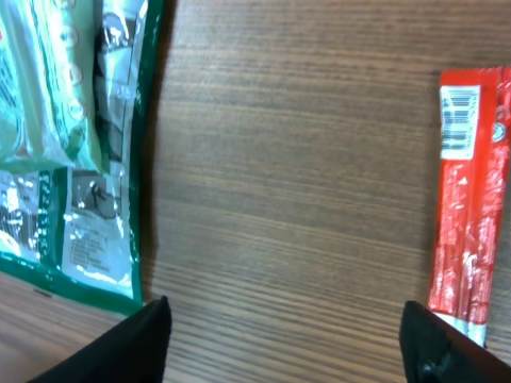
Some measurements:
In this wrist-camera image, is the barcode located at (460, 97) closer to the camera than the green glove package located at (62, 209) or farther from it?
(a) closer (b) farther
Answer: a
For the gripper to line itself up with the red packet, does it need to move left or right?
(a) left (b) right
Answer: b
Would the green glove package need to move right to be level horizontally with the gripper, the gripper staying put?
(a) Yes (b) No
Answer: a
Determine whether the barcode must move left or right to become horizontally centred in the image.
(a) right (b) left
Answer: b
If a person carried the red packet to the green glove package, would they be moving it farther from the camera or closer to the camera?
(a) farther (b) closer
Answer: a
